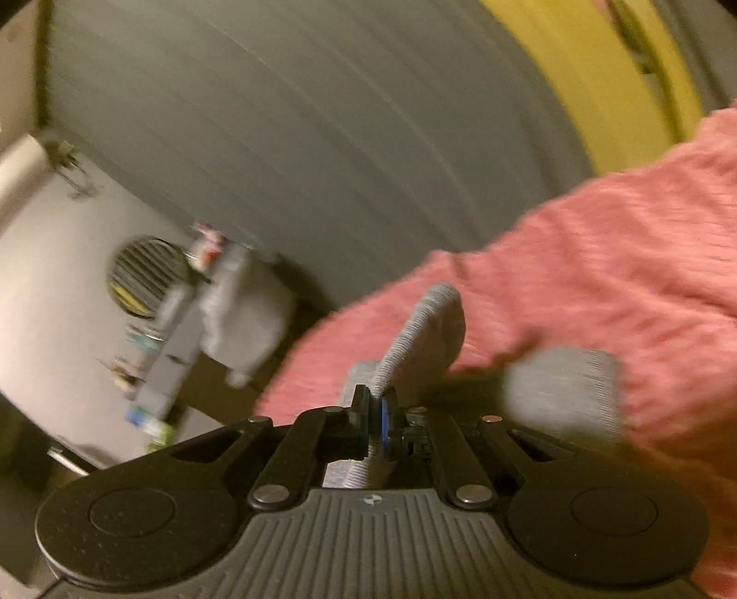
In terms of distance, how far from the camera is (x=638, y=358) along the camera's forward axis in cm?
15.8

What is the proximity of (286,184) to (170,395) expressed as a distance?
3.114 ft

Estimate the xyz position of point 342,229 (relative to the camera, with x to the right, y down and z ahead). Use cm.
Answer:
(-12.0, -32.0, 122.5)

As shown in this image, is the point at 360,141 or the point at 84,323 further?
the point at 84,323

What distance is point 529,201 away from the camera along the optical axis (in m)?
0.88

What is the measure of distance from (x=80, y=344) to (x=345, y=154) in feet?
5.07

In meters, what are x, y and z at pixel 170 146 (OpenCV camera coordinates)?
(-0.869, -0.723, 1.141)

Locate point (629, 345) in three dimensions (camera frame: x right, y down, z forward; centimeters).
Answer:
(15.4, 1.7, 16.8)

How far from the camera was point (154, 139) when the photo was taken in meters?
1.13

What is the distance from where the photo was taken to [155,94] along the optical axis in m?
0.92

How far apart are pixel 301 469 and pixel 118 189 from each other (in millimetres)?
2191

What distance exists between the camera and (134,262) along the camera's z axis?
1.49 metres

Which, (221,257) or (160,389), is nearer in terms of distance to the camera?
(160,389)

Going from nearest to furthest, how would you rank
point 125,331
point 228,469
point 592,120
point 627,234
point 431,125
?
point 228,469 → point 627,234 → point 592,120 → point 431,125 → point 125,331

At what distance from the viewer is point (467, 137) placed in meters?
0.80

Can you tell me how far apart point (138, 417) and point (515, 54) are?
6.435ft

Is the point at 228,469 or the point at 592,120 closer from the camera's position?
the point at 228,469

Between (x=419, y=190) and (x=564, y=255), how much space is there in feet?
2.64

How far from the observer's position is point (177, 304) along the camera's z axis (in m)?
1.31

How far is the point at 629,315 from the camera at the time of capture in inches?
6.95

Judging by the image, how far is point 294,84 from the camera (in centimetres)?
79.7

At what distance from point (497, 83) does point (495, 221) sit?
1.432 ft

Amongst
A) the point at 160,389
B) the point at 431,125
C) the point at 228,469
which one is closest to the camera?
the point at 228,469
